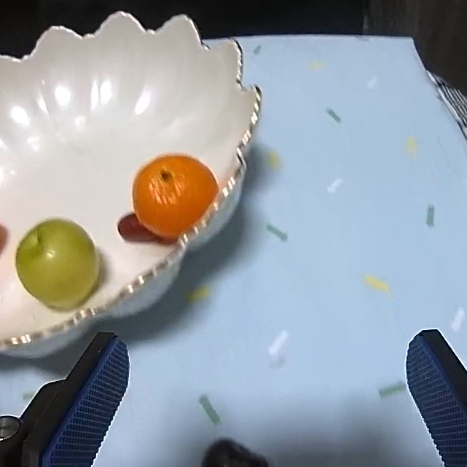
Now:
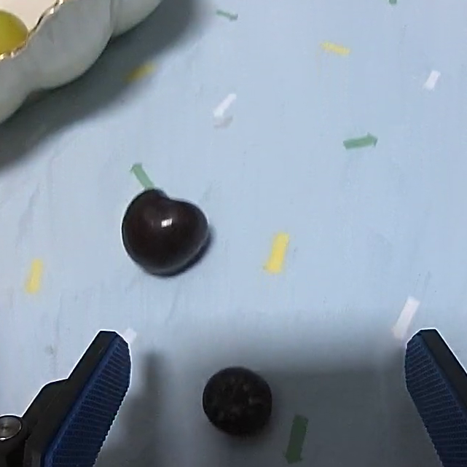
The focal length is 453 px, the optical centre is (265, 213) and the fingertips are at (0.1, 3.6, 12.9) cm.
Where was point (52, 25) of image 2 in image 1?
[132, 297]
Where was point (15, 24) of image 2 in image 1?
[81, 237]
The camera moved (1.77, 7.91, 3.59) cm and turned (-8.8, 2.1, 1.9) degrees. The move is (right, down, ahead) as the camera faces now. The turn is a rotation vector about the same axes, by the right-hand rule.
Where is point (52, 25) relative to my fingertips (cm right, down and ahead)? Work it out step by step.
Match in image 1: (132, 297)
Lens distortion: too large to triangulate
Estimated depth ≈ 14.5 cm
Right of the camera ≈ -8.0 cm
Down from the camera ≈ -7.1 cm
Offset = (right, down, depth) - fingertips = (-8.0, -7.1, 14.5) - (0.1, 3.6, 12.9) = (-8.1, -10.7, 1.6) cm
Between the fingers? no
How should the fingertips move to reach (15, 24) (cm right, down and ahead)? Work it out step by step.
Match in image 1: (81, 237)
Lens distortion: too large to triangulate
Estimated depth ≈ 18.5 cm
Right of the camera ≈ -12.4 cm
Down from the camera ≈ -9.4 cm
Offset = (right, down, depth) - fingertips = (-12.4, -9.4, 18.5) - (0.1, 3.6, 12.9) = (-12.5, -13.0, 5.6) cm
Between the fingers? no
